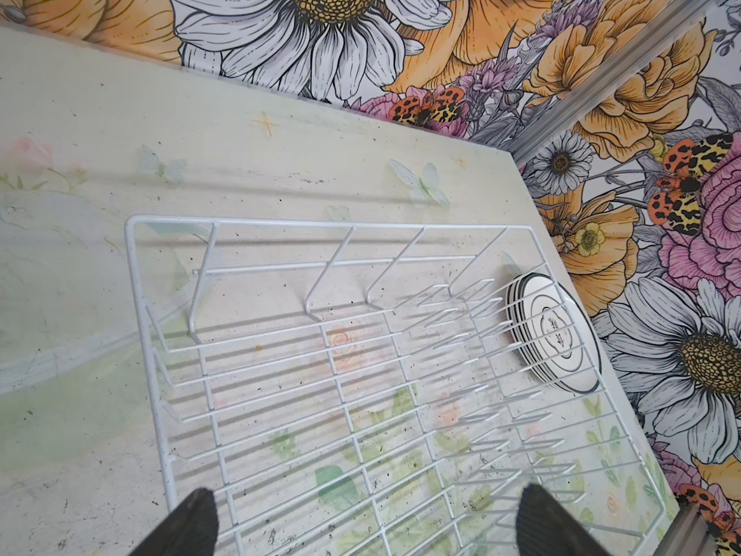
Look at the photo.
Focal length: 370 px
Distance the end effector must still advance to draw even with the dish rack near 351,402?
About 20.5 cm.

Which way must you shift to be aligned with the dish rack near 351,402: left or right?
Left.

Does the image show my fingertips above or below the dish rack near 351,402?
Below.

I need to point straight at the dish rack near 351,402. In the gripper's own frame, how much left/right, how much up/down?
1.3 cm left; 14.7 cm down.

